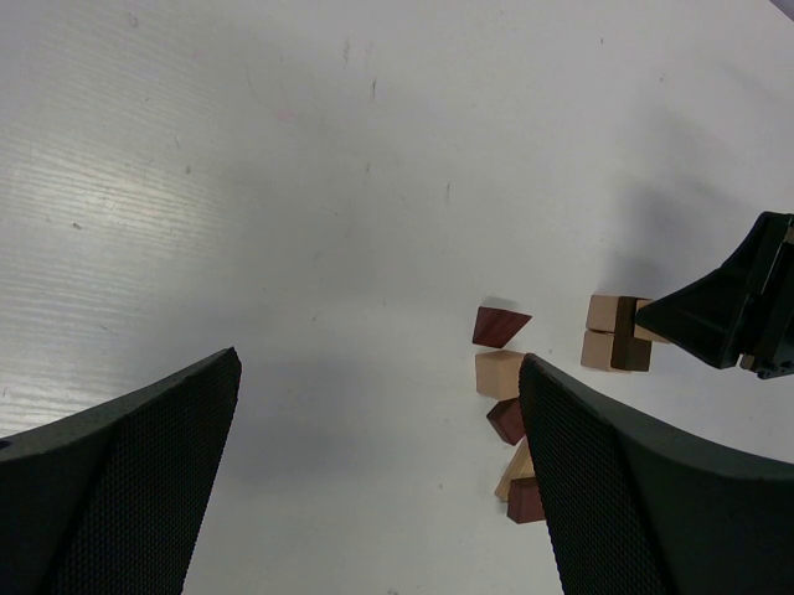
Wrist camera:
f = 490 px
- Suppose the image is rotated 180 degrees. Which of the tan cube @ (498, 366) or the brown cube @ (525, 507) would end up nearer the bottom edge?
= the tan cube
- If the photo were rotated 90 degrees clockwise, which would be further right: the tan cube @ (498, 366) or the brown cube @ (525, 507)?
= the tan cube
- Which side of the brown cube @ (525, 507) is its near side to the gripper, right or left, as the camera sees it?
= left
